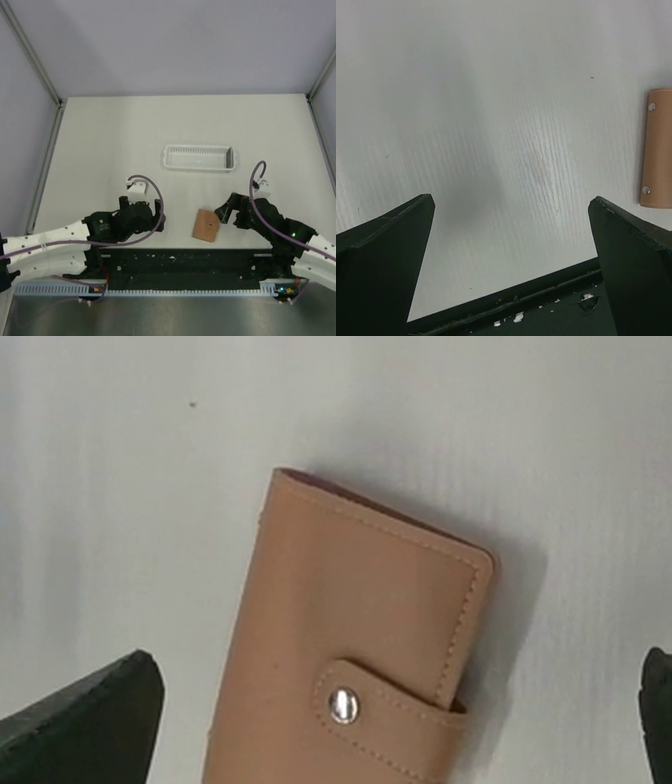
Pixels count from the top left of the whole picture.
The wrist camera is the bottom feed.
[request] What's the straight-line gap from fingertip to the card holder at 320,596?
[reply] Approx. 0.077 m
